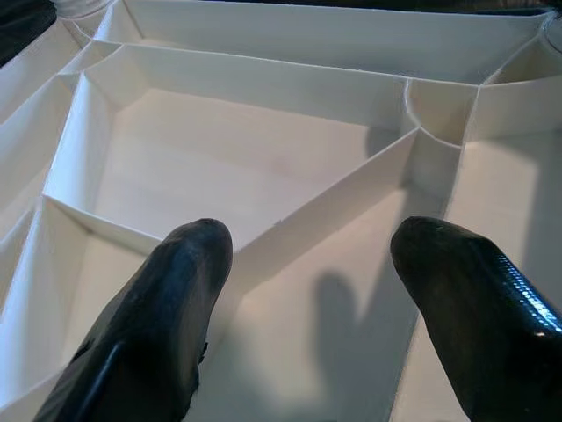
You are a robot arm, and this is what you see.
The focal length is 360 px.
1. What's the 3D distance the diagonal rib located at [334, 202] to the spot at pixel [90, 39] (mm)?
about 218 millimeters
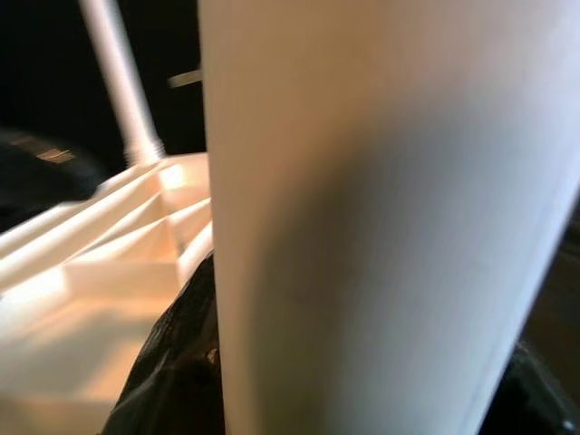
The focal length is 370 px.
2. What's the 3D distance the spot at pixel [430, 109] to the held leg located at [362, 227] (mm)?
about 17 millimeters
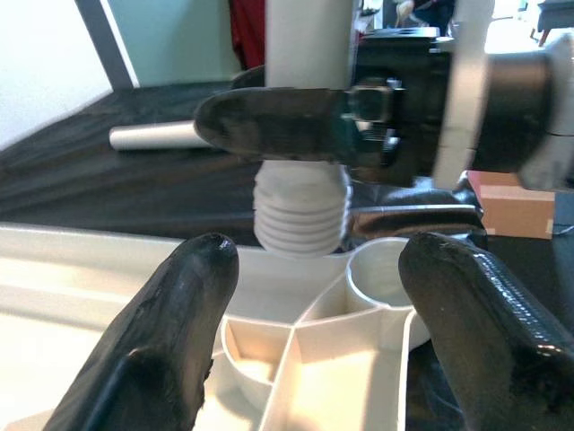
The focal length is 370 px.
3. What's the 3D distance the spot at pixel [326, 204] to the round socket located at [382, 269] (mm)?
about 86 millimeters
